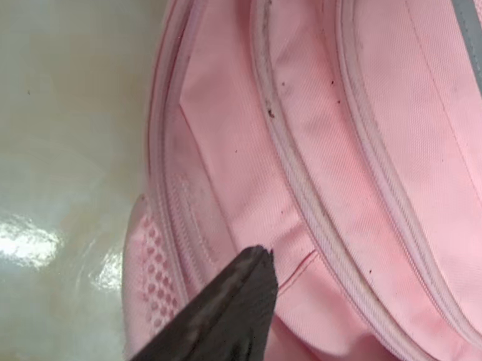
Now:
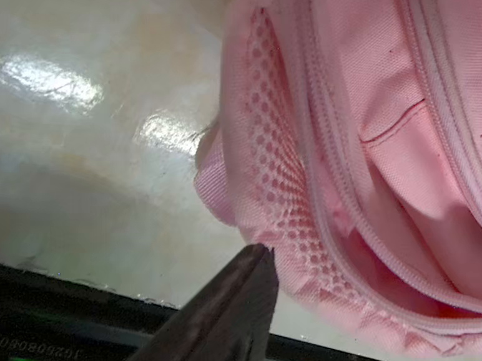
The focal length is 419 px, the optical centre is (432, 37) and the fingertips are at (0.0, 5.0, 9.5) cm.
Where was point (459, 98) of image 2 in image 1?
[341, 245]
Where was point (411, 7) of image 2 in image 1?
[289, 178]
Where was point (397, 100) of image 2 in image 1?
[291, 254]
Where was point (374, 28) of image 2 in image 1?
[264, 197]
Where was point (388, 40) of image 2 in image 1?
[279, 203]
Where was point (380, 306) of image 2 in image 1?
out of view
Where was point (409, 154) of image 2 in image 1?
[309, 300]
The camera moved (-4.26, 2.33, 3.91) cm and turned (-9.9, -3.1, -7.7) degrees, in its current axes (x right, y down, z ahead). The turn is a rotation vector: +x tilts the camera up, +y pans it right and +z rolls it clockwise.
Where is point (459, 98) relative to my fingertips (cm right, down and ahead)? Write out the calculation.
Match in image 1: (341, 245)
Lens distortion: small
With the camera's turn undone = (341, 245) rotated by (9.9, 3.1, 7.7) degrees = (349, 148)
Parallax in x = 349 - 459 = -110 px
Pixels from centre = 349 - 432 = -83 px
Depth = (focal length * move right - pixels from centre * move ahead) / parallax = (419 * (-4.26) - (-83) * 3.91) / (-110) = (-1784.94 - (-324.53)) / (-110) = -1460.41 / (-110) = 13.3 cm
Right of the camera = (x - centre x) * depth / focal length = (459 - 432) * 13.3 / 419 = 0.9 cm
Down from the camera = (y - centre y) * depth / focal length = (98 - 37) * 13.3 / 419 = 1.9 cm
From the fingertips = (right, down, depth) - fingertips = (0.9, 1.9, 13.3) - (0.0, 5.0, 9.5) = (0.9, -3.1, 3.8) cm
If I closed now, would that point be between the fingertips? no
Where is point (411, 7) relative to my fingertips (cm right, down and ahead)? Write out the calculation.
Match in image 1: (289, 178)
Lens distortion: small
With the camera's turn undone = (289, 178) rotated by (9.9, 3.1, 7.7) degrees = (307, 82)
Parallax in x = 307 - 411 = -104 px
Pixels from centre = 307 - 432 = -125 px
Depth = (focal length * move right - pixels from centre * move ahead) / parallax = (419 * (-4.26) - (-125) * 3.91) / (-104) = (-1784.94 - (-488.75)) / (-104) = -1296.19 / (-104) = 12.5 cm
Right of the camera = (x - centre x) * depth / focal length = (411 - 432) * 12.5 / 419 = -0.6 cm
Down from the camera = (y - centre y) * depth / focal length = (7 - 37) * 12.5 / 419 = -0.9 cm
From the fingertips = (right, down, depth) - fingertips = (-0.6, -0.9, 12.5) - (0.0, 5.0, 9.5) = (-0.6, -5.9, 3.0) cm
If I closed now, would that point be between the fingertips? no
